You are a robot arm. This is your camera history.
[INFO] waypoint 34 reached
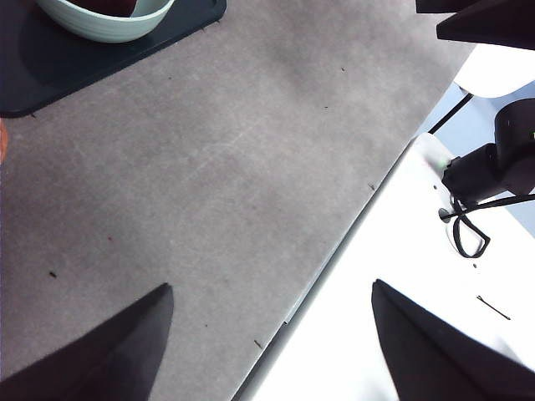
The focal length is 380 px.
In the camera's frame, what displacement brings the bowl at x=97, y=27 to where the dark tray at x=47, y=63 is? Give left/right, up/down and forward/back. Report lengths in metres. 0.048 meters to the left, 0.020 meters down, 0.017 meters forward
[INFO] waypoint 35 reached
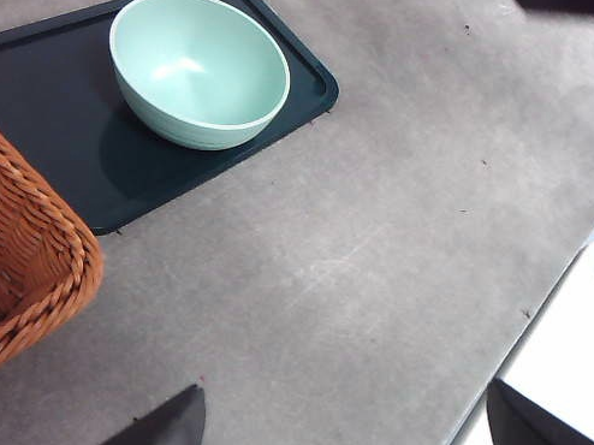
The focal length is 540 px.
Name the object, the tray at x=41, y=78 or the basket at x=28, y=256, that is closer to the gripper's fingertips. the basket
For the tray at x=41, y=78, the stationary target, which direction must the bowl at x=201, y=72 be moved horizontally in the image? left
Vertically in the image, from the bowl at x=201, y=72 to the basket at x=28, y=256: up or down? down
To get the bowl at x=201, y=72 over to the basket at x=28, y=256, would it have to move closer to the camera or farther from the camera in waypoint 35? closer
